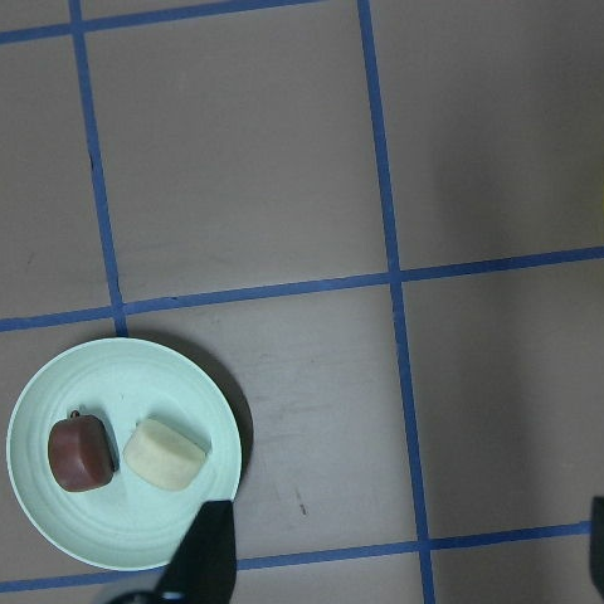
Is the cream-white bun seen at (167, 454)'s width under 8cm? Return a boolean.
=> True
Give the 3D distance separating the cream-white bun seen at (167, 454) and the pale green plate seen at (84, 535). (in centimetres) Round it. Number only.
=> 12
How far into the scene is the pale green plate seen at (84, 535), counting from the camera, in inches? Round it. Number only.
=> 20
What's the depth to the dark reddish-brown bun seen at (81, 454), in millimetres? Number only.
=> 475
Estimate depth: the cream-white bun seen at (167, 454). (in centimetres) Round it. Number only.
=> 47
